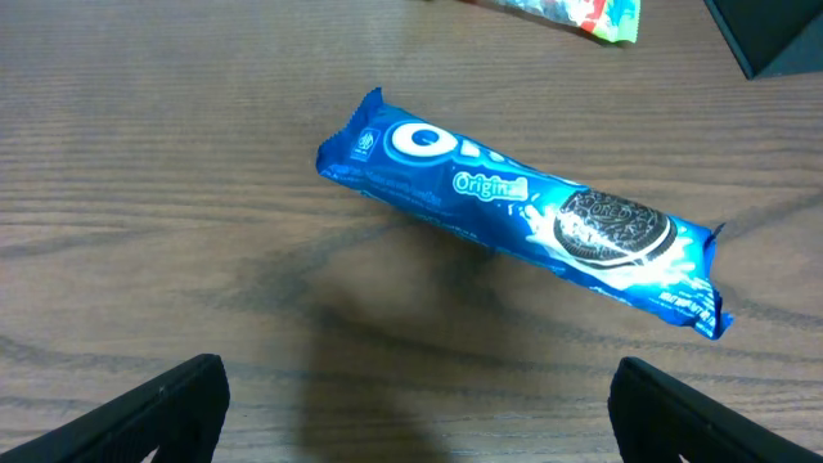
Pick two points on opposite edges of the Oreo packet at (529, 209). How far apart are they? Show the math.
Physical size ≈ 17.1 cm
Opposite edges: (342, 130), (713, 287)
Size in pixels = √((713 - 342)² + (287 - 130)²) = 403 px
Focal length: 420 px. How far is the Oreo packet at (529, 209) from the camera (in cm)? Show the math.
Depth = focal length · physical size / size in pixels = 420 · 17.1 / 403 = 17.8 cm
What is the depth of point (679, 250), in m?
0.165
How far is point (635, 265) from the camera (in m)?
0.166
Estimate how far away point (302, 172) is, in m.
0.228
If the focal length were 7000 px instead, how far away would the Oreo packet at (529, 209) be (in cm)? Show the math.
Depth = focal length · physical size / size in pixels = 7000 · 17.1 / 403 = 297.0 cm
